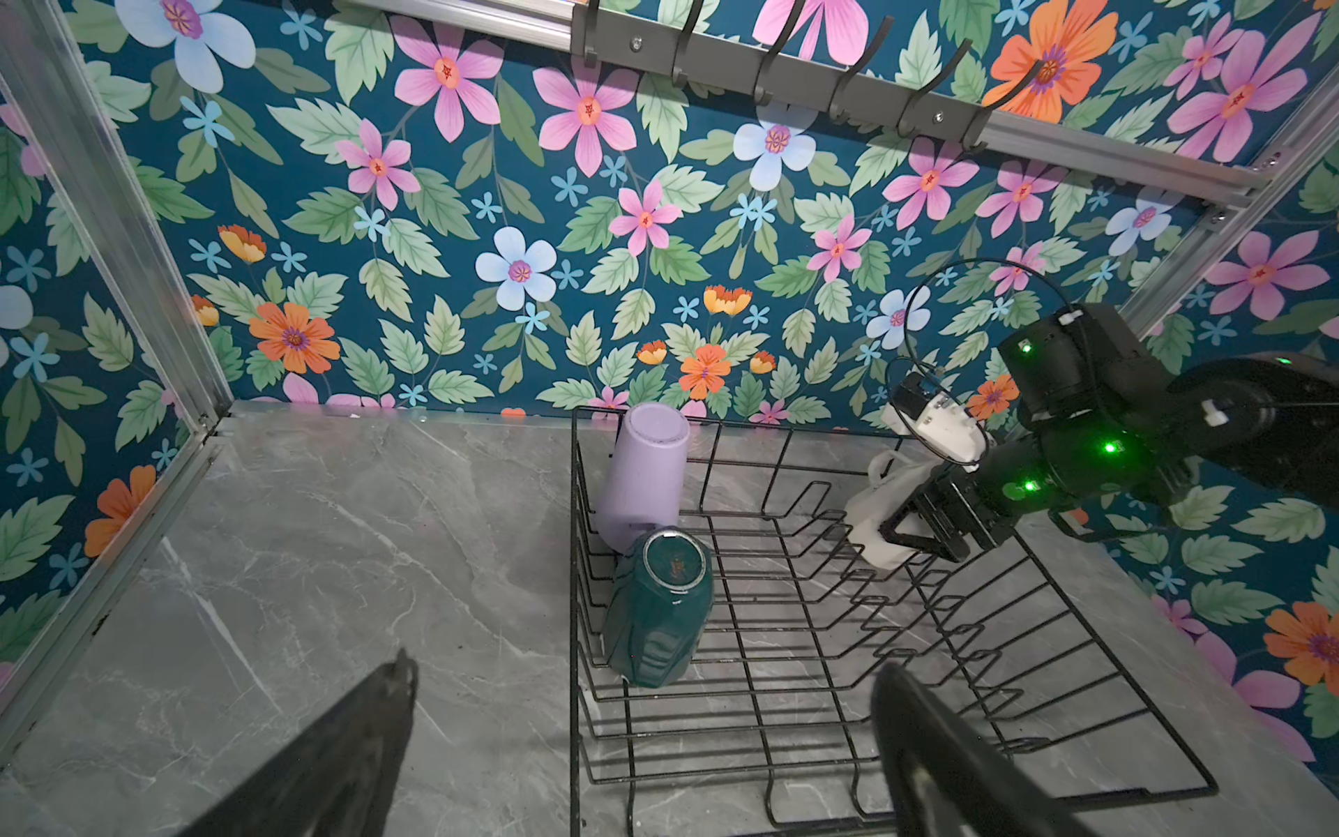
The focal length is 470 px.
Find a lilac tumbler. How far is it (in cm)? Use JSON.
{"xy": [646, 464], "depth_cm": 40.6}
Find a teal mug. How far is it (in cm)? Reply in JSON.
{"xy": [656, 616], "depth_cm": 32.8}
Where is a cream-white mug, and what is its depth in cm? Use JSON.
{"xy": [869, 515], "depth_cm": 48.7}
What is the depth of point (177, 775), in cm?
31.1
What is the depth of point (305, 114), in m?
0.408
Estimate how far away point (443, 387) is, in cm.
60.1
